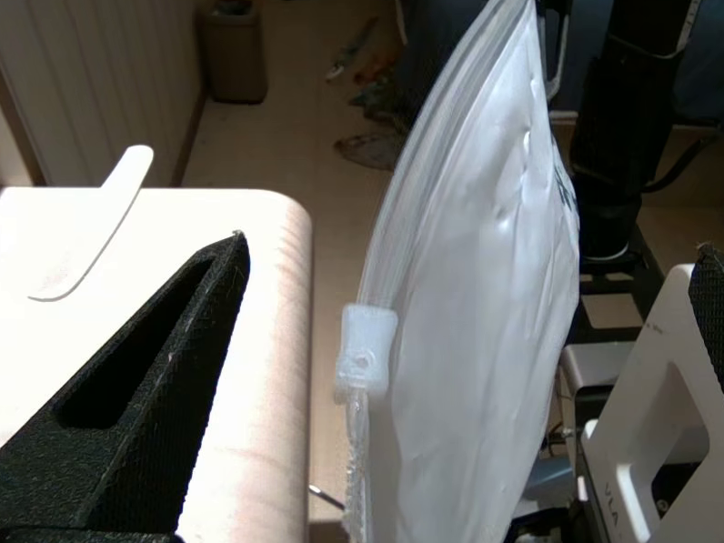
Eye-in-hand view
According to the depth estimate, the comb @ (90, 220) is 42.0 centimeters from the camera.
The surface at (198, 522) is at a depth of 27.1 centimeters.
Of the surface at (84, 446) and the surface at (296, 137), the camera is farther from the surface at (296, 137).
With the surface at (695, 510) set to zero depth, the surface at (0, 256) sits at 6.6 centimeters.
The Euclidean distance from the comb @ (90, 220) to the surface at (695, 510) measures 43.3 centimeters.
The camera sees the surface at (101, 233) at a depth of 41.2 centimeters.
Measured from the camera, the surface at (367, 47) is 248.3 centimeters away.
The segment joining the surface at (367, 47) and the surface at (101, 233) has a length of 227.2 centimeters.
